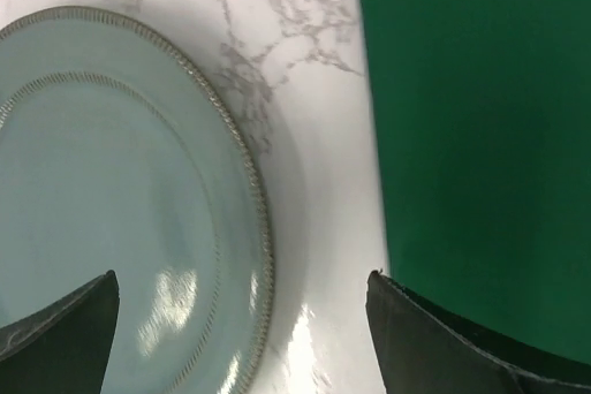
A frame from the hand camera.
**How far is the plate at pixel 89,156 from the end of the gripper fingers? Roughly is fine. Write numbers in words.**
one hundred thirteen millimetres

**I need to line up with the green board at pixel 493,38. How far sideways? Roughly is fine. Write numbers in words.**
seventy-seven millimetres to the right

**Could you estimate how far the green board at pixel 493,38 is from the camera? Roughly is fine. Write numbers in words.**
one hundred thirty-five millimetres

